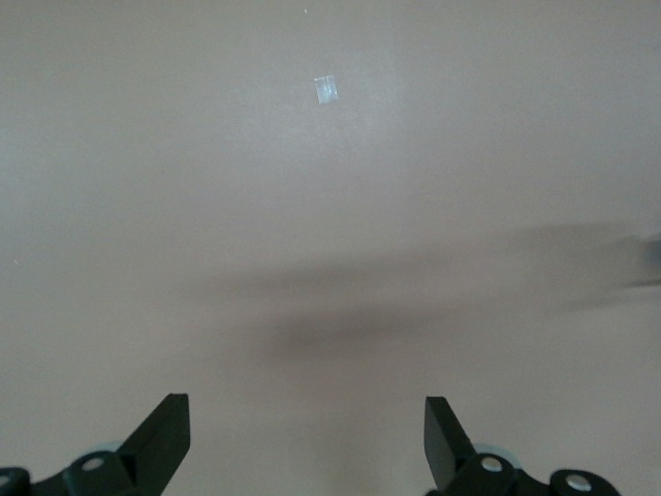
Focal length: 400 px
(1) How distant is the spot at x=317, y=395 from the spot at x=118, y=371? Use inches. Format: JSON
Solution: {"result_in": 11.2}
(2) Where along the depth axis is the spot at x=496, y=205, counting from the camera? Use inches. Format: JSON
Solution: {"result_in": 20.5}
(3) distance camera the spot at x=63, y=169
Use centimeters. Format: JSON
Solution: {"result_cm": 51.0}
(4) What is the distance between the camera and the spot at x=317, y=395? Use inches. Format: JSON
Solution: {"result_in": 22.4}
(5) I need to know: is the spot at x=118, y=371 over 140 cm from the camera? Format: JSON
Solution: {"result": false}
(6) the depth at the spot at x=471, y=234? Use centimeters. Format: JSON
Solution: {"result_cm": 52.7}
